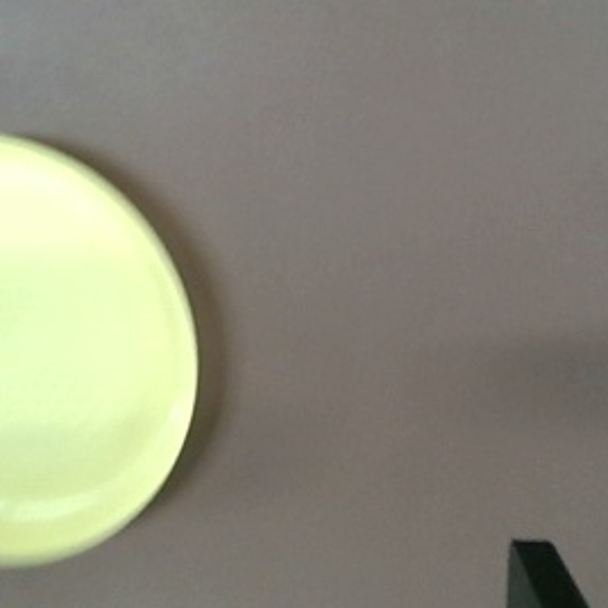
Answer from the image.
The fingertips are 8 in off the table.
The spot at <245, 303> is 0 in above the table.
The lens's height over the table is 14 in.
